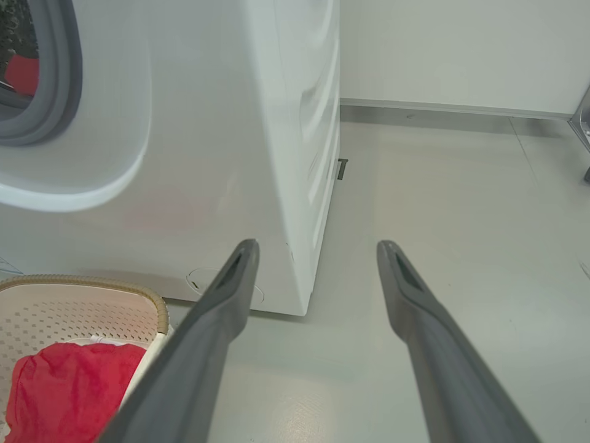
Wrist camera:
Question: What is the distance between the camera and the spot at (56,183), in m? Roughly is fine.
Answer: around 0.33 m

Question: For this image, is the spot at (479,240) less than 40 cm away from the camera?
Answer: no

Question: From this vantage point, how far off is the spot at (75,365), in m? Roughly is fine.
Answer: around 0.37 m

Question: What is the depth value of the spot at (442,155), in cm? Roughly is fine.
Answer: around 70 cm

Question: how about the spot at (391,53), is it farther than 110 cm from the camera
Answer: no

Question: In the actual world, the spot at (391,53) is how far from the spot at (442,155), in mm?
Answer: around 260 mm

